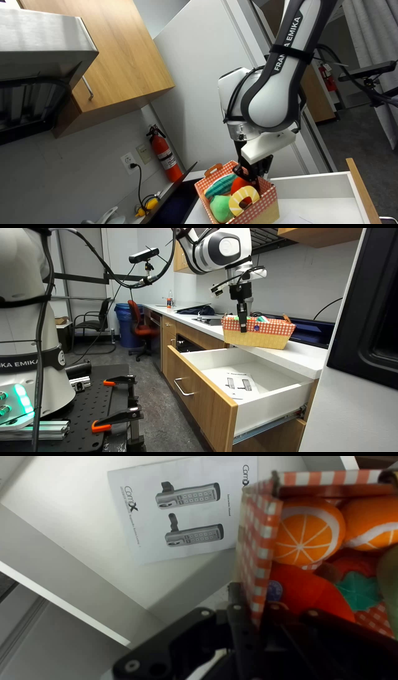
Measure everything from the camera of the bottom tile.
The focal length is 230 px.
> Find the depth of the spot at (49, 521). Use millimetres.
The spot at (49, 521) sits about 336 mm away.
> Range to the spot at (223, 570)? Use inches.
Roughly 16.1 in.
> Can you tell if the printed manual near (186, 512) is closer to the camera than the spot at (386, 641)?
no
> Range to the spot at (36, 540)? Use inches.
The depth is 12.8 in.
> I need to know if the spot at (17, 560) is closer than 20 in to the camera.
yes
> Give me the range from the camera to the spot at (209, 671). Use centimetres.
Somewhere near 8.6 cm.
